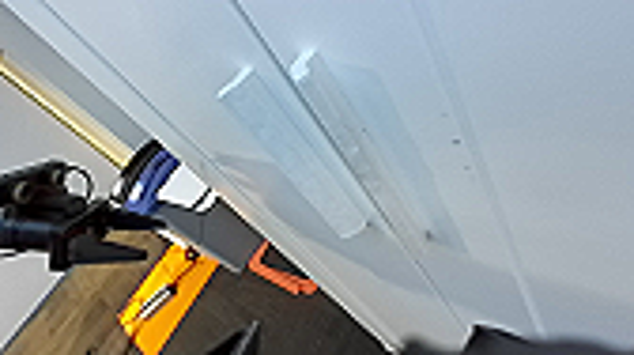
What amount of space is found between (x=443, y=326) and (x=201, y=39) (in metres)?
0.523

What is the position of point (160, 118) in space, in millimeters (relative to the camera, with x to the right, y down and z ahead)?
(-202, -84, 452)

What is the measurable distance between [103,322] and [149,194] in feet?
3.905

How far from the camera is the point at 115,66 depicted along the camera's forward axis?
39.2 centimetres

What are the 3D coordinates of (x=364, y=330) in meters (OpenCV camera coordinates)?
(0.205, 0.545, 1.193)

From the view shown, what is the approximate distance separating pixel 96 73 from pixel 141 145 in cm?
142.0

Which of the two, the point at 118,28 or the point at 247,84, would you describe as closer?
the point at 247,84

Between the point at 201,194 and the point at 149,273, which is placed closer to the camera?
the point at 201,194

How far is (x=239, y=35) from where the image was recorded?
229 mm

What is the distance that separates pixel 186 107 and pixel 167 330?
1707mm

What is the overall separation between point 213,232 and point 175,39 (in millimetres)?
1362

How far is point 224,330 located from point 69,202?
132.9cm

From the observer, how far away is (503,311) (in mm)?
344

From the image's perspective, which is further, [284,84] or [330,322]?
[330,322]

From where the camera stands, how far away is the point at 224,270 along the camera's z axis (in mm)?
1819

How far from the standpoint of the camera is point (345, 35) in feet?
0.591

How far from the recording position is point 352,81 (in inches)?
8.03

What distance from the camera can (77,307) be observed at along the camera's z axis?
7.624ft

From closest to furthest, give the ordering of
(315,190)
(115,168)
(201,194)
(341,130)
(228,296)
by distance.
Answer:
(341,130) < (315,190) < (201,194) < (228,296) < (115,168)

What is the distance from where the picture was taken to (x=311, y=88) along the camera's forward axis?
0.687 ft

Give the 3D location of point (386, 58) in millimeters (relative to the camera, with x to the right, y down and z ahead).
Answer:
(43, -65, 177)

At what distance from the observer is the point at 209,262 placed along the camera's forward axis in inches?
75.40

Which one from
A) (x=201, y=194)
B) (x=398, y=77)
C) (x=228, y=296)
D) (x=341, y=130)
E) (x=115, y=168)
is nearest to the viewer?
(x=398, y=77)
